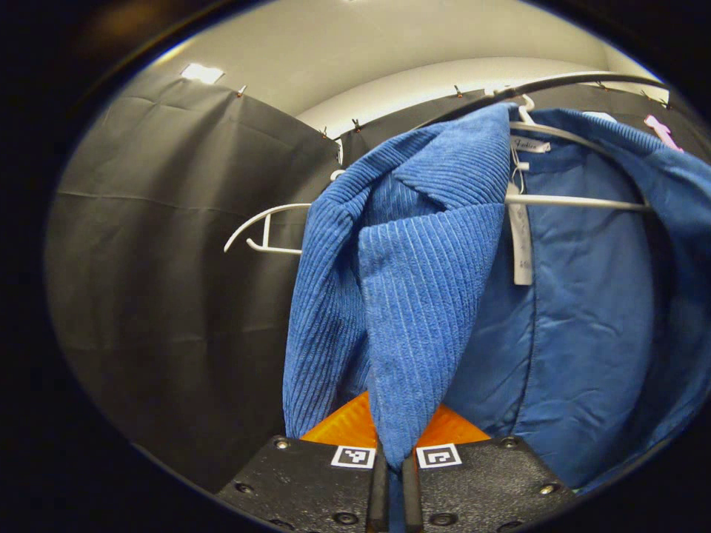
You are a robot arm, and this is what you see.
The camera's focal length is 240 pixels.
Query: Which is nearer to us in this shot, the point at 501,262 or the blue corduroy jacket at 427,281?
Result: The blue corduroy jacket at 427,281.
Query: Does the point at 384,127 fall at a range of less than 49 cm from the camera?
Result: No.
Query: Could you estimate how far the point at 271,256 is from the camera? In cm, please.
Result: 69.3 cm.
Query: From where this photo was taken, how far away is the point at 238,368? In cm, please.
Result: 51.3 cm.
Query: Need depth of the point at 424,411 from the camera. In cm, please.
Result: 7.9 cm.
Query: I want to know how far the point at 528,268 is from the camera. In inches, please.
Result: 6.3 in.
